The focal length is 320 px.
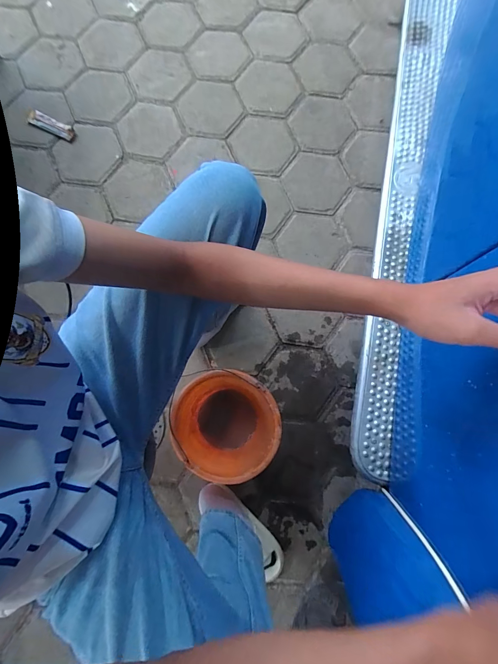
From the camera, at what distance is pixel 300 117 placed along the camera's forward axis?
3.290ft

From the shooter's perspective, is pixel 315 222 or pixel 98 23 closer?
pixel 315 222

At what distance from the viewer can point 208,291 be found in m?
0.385

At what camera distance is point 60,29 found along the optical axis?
1.124 metres

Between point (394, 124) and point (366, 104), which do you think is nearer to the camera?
point (394, 124)

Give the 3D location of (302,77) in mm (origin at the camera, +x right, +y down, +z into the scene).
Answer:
(176, -834, 1052)

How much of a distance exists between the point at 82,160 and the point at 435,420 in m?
1.224

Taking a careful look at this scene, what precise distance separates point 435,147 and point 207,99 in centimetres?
71.8

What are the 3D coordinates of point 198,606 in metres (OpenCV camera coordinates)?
(-0.068, 0.371, 0.434)

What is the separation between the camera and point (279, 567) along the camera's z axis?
2.580ft

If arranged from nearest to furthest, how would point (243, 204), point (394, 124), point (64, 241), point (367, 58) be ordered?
point (64, 241), point (243, 204), point (394, 124), point (367, 58)

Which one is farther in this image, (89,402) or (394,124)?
(394,124)

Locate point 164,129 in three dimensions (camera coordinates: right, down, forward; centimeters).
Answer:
(-26.9, -64.9, 102.9)

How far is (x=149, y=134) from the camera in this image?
102.2 centimetres

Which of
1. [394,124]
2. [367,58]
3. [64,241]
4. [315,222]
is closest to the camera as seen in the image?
[64,241]

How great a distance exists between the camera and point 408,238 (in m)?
0.705

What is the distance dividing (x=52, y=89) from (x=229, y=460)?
4.245 ft

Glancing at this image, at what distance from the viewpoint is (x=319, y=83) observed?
3.469ft

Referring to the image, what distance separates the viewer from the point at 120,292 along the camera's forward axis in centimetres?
42.8

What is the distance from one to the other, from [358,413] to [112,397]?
17.81 inches

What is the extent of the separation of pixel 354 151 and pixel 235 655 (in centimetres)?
115.8

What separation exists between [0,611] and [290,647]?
1.158ft

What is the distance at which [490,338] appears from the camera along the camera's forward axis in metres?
0.265
